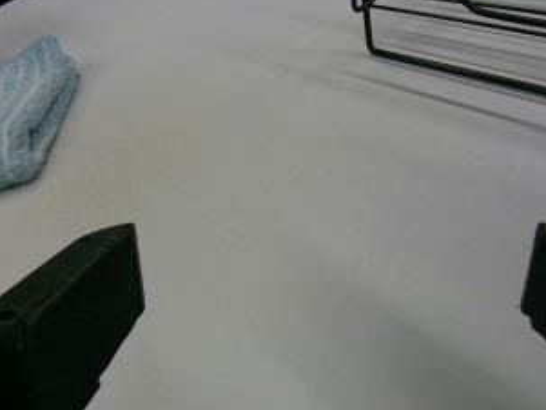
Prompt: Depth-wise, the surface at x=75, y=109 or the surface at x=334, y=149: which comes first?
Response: The surface at x=334, y=149.

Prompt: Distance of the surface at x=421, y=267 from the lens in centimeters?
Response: 16cm.

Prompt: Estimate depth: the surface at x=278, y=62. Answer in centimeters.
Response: 28cm.

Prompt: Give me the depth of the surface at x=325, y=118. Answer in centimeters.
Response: 23cm.

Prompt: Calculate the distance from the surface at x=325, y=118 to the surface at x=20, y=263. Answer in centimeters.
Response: 19cm.

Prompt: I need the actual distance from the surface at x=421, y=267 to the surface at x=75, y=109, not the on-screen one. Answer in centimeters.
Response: 28cm.

